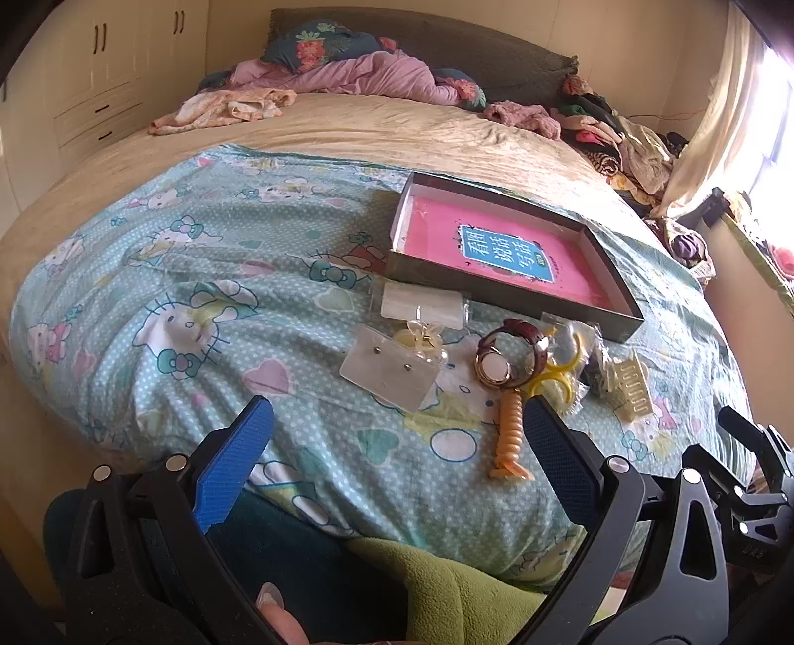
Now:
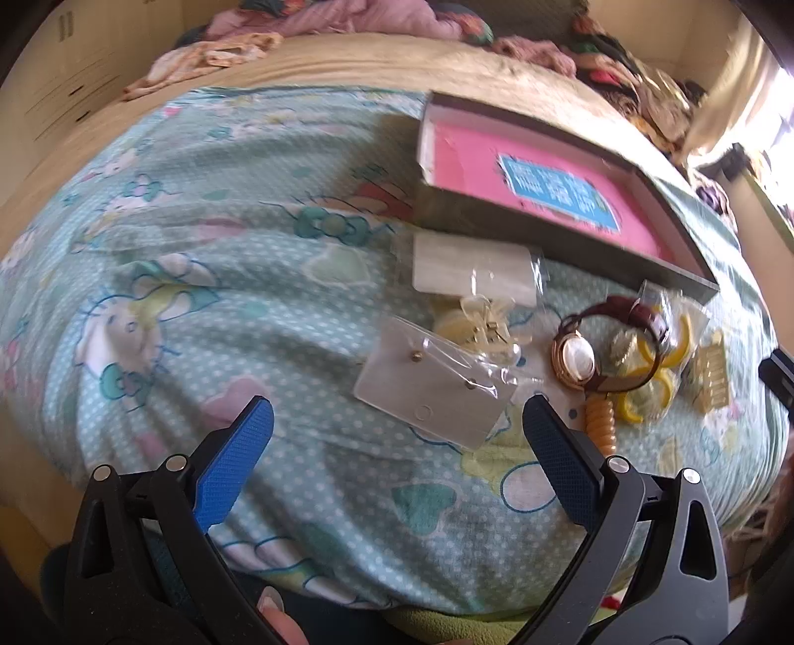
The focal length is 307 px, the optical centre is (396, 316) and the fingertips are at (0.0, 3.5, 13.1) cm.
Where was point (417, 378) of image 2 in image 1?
[377, 364]
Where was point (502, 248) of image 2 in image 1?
[442, 293]
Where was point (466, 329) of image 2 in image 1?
[410, 339]
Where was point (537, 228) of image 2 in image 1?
[471, 281]
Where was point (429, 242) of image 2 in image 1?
[393, 288]
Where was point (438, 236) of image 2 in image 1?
[400, 285]
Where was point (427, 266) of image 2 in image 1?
[389, 302]
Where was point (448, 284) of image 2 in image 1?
[402, 313]
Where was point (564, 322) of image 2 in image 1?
[482, 342]
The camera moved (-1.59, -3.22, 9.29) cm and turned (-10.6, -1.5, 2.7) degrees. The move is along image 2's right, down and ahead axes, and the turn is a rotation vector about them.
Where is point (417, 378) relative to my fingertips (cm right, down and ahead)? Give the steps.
In image 1: (377, 364)
Lens distortion: small
Without the rotation = (377, 364) rotated by (10.6, 1.5, -2.7) degrees = (386, 307)
Shift in y = 307 - 378 = -71 px
Pixels from centre = 307 - 316 = -9 px
Depth = (focal length * move down - pixels from centre * move ahead) / shift = (307 * (-3.22) - (-9) * 9.29) / (-71) = (-988.54 - (-83.61)) / (-71) = -904.93 / (-71) = 12.7 cm
Right of the camera = (x - centre x) * depth / focal length = (417 - 396) * 12.7 / 307 = 0.9 cm
Down from the camera = (y - centre y) * depth / focal length = (378 - 316) * 12.7 / 307 = 2.6 cm
From the fingertips = (right, down, depth) - fingertips = (0.9, 2.6, 12.7) - (0.0, 3.5, 13.1) = (0.9, -0.9, -0.4) cm
Would the fingertips close on that exact spot? yes
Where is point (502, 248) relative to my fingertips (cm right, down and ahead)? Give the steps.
In image 1: (442, 293)
Lens distortion: too large to triangulate
Depth ~ 16.6 cm
Right of the camera ~ 6.1 cm
Down from the camera ~ -3.9 cm
From the fingertips = (right, down, depth) - fingertips = (6.1, -3.9, 16.6) - (0.0, 3.5, 13.1) = (6.1, -7.4, 3.5) cm
Would the fingertips close on that exact spot? no
